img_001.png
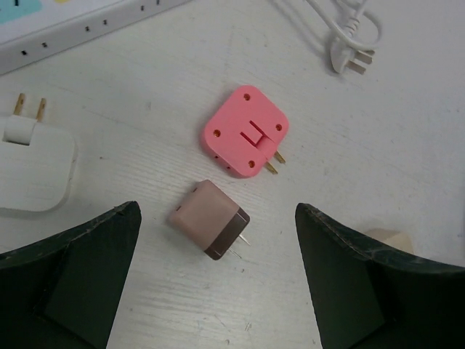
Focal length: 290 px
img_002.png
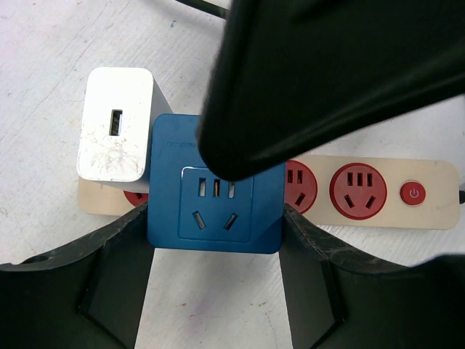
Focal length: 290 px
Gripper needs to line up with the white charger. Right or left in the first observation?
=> left
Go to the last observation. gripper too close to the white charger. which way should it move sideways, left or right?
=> right
